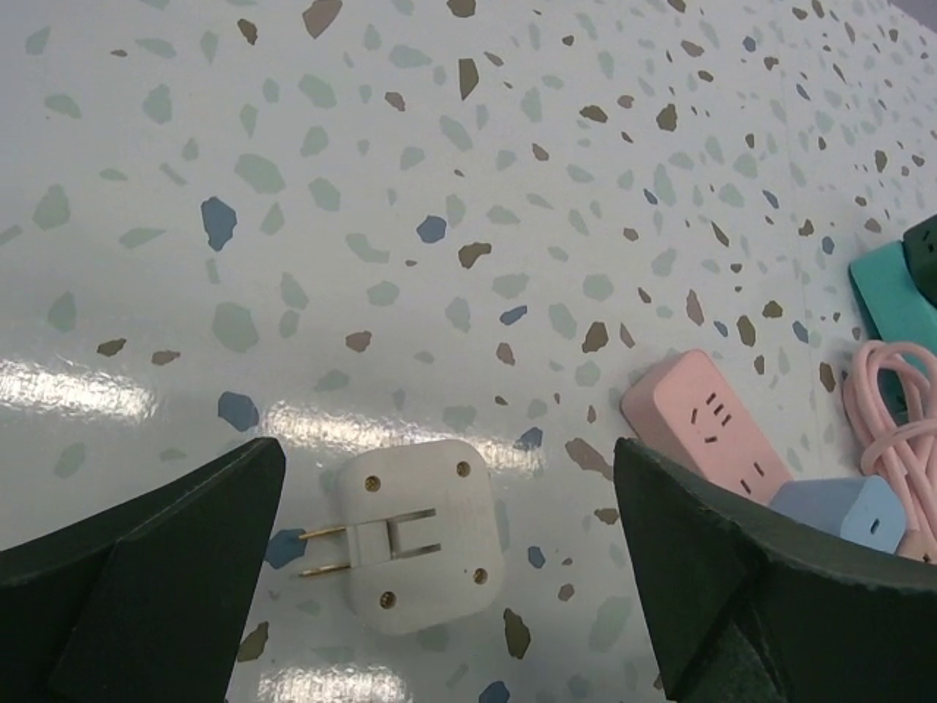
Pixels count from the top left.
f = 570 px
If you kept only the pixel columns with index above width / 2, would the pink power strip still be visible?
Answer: yes
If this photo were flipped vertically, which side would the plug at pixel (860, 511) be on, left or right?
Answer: right
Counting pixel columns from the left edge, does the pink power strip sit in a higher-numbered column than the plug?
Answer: no
